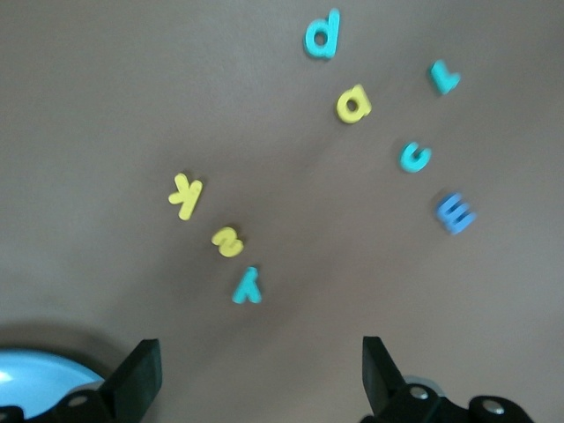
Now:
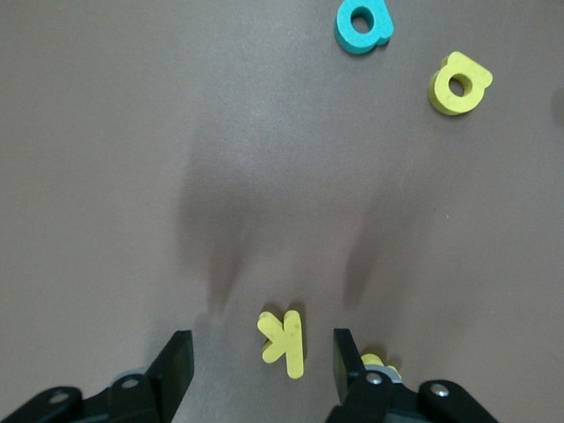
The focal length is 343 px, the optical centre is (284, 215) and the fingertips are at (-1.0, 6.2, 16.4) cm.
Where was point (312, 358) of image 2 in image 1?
[198, 214]
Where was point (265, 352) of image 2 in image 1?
[172, 196]
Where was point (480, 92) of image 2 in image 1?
[360, 116]
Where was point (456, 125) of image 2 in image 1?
[341, 127]
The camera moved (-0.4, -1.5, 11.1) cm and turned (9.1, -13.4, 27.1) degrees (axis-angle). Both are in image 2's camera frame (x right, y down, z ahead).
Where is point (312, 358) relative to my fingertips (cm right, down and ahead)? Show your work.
Same point in image 1: (198, 214)
Lens distortion: small
Corrected for the turn = (198, 214) rotated by (-9.1, 13.4, -27.1) degrees = (298, 287)
Parallax in y = 287 - 358 = -71 px
Pixels from centre = 287 - 215 = 72 px
Depth = (focal length × move down - pixels from centre × move ahead) / parallax = (343 × (-1.5) - 72 × 11.1) / (-71) = (-514.5 - 799.2) / (-71) = -1313.7 / (-71) = 18.5 cm
Right of the camera = (x - centre x) × depth / focal length = (312 - 284) × 18.5 / 343 = 1.5 cm
Down from the camera = (y - centre y) × depth / focal length = (358 - 215) × 18.5 / 343 = 7.7 cm
From the fingertips = (right, down, depth) - fingertips = (1.5, 7.7, 18.5) - (-1.0, 6.2, 16.4) = (2.5, 1.5, 2.1) cm
Would the fingertips close on that exact spot? no
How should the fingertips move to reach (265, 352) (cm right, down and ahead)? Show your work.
Same point in image 1: (172, 196)
Lens distortion: small
Corrected for the turn = (172, 196) rotated by (-9.1, 13.4, -27.1) degrees = (268, 282)
Parallax in y = 282 - 352 = -70 px
Pixels from centre = 282 - 215 = 67 px
Depth = (focal length × move down - pixels from centre × move ahead) / parallax = (343 × (-1.5) - 67 × 11.1) / (-70) = (-514.5 - 743.7) / (-70) = -1258.2 / (-70) = 18.0 cm
Right of the camera = (x - centre x) × depth / focal length = (265 - 284) × 18.0 / 343 = -1.0 cm
Down from the camera = (y - centre y) × depth / focal length = (352 - 215) × 18.0 / 343 = 7.2 cm
From the fingertips = (right, down, depth) - fingertips = (-1.0, 7.2, 18.0) - (-1.0, 6.2, 16.4) = (0.0, 1.0, 1.6) cm
Would the fingertips close on that exact spot? maybe
